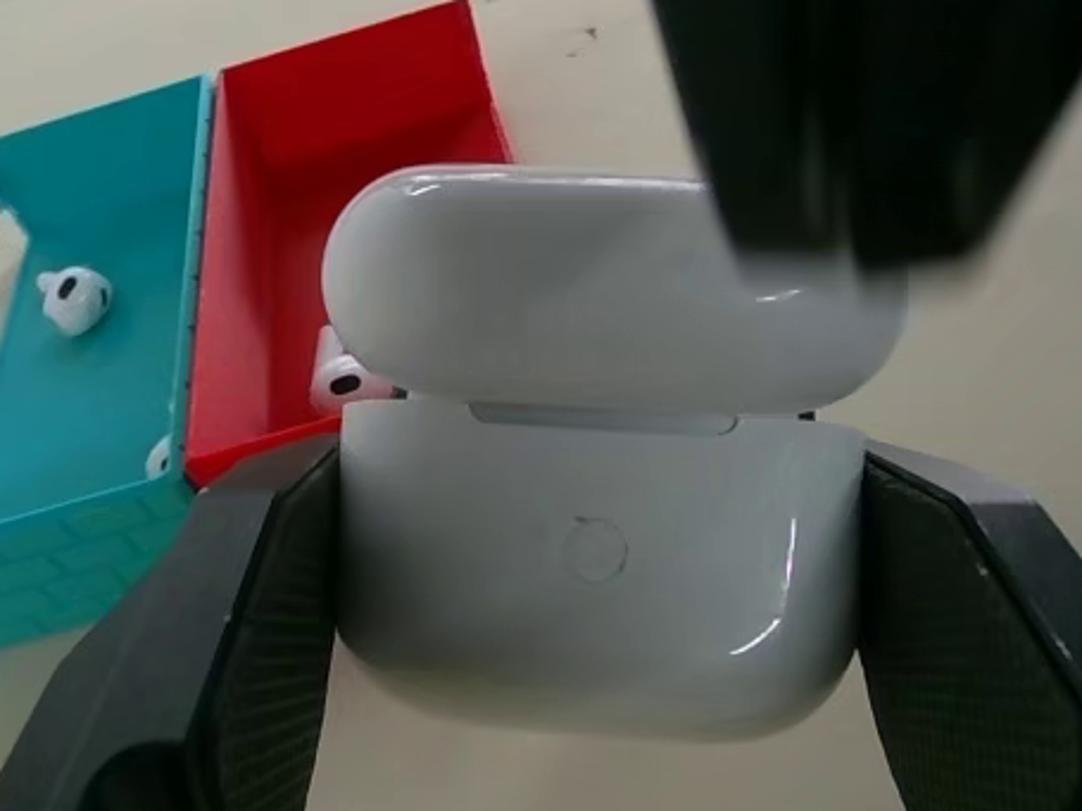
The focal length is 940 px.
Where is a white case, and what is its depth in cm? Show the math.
Pixel: (600, 548)
Edges: (580, 726), (621, 178)
Span in the image = sqrt((621 - 580)**2 + (726 - 178)**2) = 550 px
Actual span ~ 4.8 cm
Distance from the camera = focal length * actual span / span in the image = 940 * 4.8 / 550 = 8.2 cm
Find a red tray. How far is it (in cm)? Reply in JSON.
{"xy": [279, 191], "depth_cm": 32.0}
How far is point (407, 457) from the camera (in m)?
0.088
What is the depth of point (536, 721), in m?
0.085
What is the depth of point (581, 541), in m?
0.084
